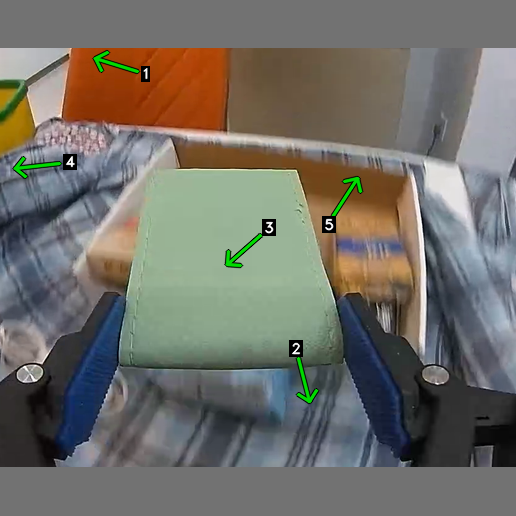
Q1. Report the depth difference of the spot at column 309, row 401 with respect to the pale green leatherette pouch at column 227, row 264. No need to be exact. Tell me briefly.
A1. Around 10 cm deeper.

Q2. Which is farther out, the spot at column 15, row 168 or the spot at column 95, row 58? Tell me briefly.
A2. The spot at column 95, row 58 lies farther out.

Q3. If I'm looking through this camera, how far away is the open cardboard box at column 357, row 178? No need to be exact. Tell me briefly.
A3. Maybe 34 cm.

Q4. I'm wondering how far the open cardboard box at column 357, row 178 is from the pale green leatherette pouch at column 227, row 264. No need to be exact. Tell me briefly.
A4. 25 cm

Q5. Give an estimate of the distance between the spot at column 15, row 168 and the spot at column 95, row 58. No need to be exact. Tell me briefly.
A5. Straight line: 32 cm.

